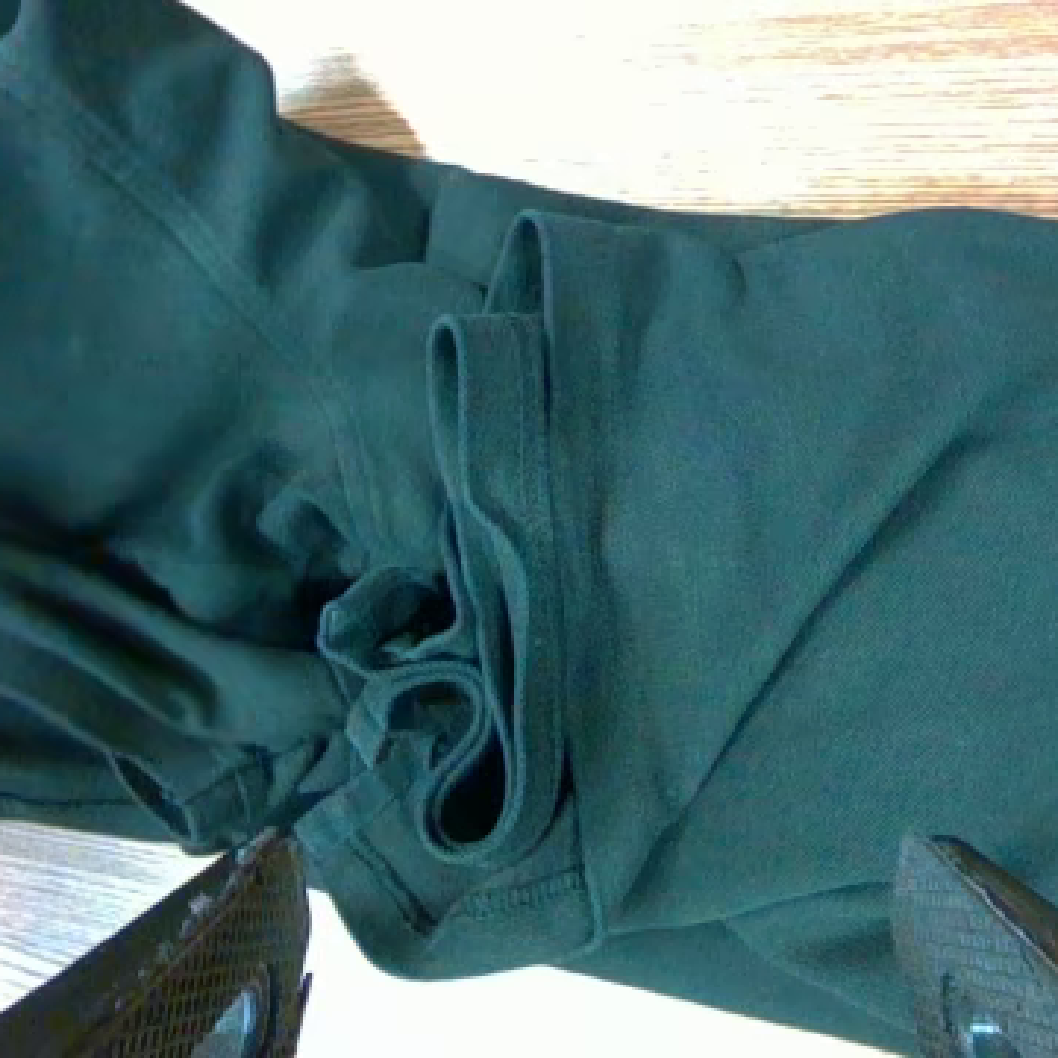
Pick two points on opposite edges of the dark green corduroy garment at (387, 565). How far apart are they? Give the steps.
True size ≈ 18.7 cm
Opposite edges: (317, 879), (475, 173)
Size in the image = √((475 − 317)² + (879 − 173)²) = 723 px
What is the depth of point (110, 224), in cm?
24.2
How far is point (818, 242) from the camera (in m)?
0.219
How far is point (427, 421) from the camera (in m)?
0.239
